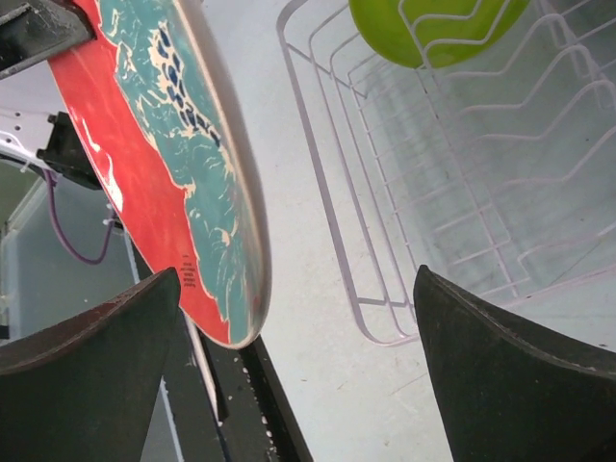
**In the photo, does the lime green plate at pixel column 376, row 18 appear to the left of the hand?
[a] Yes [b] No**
b

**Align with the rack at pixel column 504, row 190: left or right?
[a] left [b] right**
b

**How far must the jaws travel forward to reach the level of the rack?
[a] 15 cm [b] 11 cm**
a

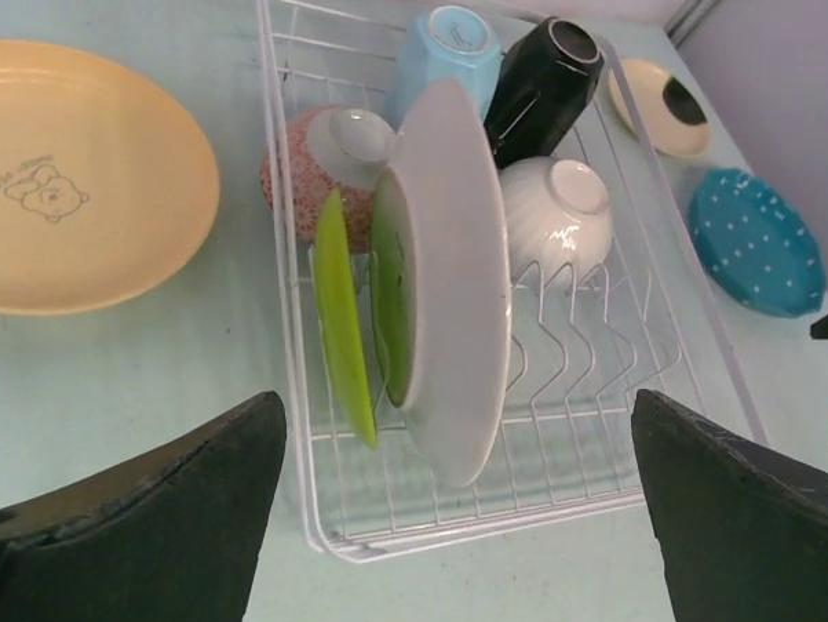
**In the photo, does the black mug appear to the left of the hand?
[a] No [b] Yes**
a

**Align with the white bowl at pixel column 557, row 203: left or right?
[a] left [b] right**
b

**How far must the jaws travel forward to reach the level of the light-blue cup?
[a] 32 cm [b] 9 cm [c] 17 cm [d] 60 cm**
a

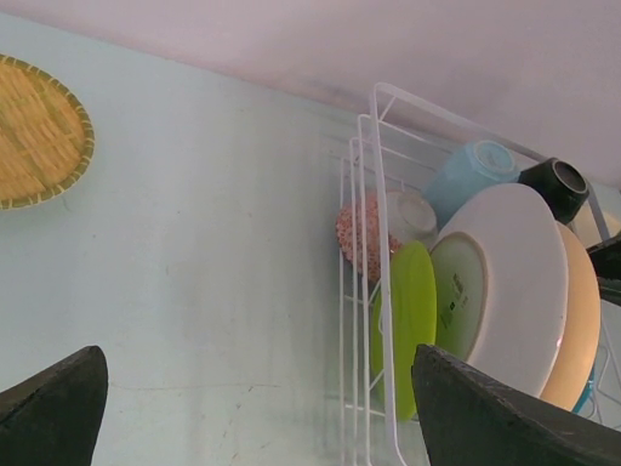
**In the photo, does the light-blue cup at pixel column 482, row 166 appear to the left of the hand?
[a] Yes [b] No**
b

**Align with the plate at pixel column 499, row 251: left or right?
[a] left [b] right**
b

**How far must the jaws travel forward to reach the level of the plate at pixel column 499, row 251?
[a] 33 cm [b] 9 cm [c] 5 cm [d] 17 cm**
d

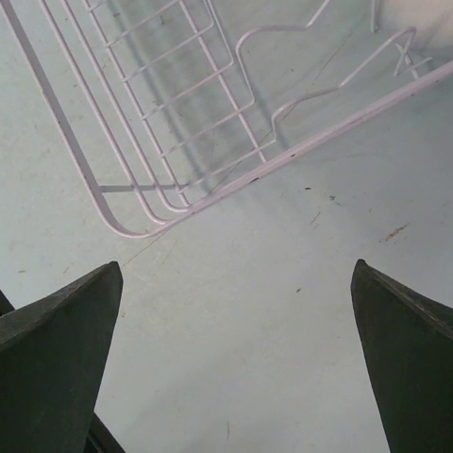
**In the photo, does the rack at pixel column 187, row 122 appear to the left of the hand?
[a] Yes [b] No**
a

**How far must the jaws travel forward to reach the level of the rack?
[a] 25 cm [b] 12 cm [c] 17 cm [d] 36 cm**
c

